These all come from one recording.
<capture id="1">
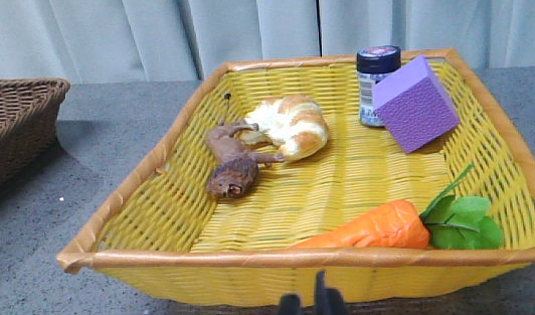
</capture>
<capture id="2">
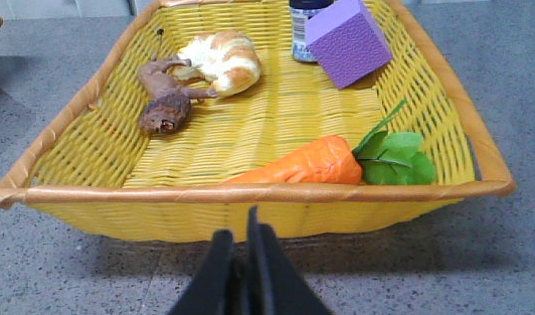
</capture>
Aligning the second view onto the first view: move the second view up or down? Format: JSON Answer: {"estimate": "down"}
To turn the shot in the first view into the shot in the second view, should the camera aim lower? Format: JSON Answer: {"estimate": "yes"}
